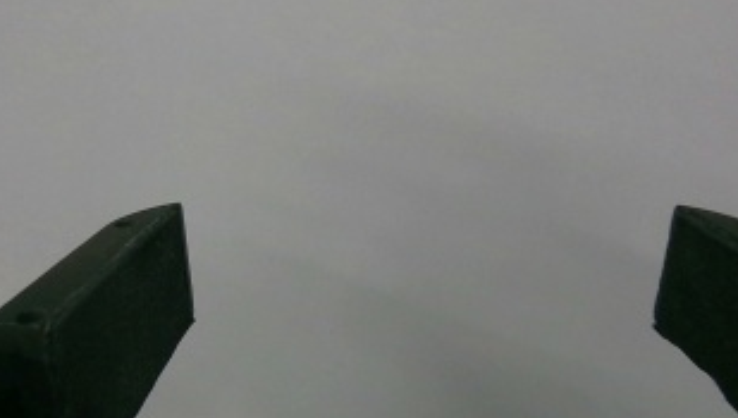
<question>what depth is the bare grey desk at column 373, row 84 at
Write numbers in words.</question>
<answer>Nineteen centimetres.</answer>
<question>From this vantage point, how far off is pixel column 206, row 412? Write numbers in words.</question>
<answer>Thirteen centimetres.</answer>
<question>Would you say pixel column 569, row 27 or pixel column 261, row 283 is farther from the camera?</question>
<answer>Pixel column 569, row 27.</answer>
<question>Tell me the distance from the viewpoint to pixel column 459, row 278. Write numbers in words.</question>
<answer>Fifteen centimetres.</answer>
<question>Tell me: pixel column 700, row 89 or pixel column 223, row 187, which is nearer the camera?</question>
<answer>Pixel column 223, row 187.</answer>
<question>What is the distance between the camera and pixel column 361, row 166? Write numbers in words.</question>
<answer>Seventeen centimetres.</answer>
<question>I'd like to know the distance between pixel column 700, row 89 and the bare grey desk at column 373, row 84. Write numbers in words.</question>
<answer>Twelve centimetres.</answer>
